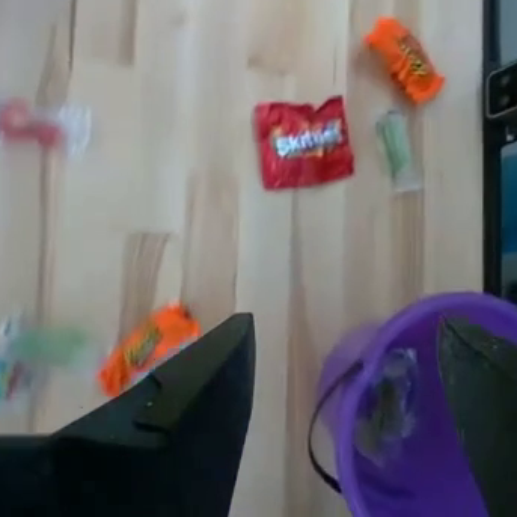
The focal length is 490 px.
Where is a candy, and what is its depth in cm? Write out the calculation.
Pixel: (302, 131)
Edges: (259, 147), (348, 138)
Apparent size = √((348 − 259)² + (147 − 138)²) = 89 px
Actual size ≈ 7.5 cm
Depth = focal length × actual size ÷ apparent size = 490 × 7.5 ÷ 89 = 41.3 cm
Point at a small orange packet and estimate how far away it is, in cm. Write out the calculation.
Pixel: (392, 41)
Edges: (376, 22), (433, 97)
Apparent size = √((433 − 376)² + (97 − 22)²) = 94 px
Actual size ≈ 8.2 cm
Depth = focal length × actual size ÷ apparent size = 490 × 8.2 ÷ 94 = 42.7 cm
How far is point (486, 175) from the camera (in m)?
0.464
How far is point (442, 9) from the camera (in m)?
0.460
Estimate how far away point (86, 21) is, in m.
0.368
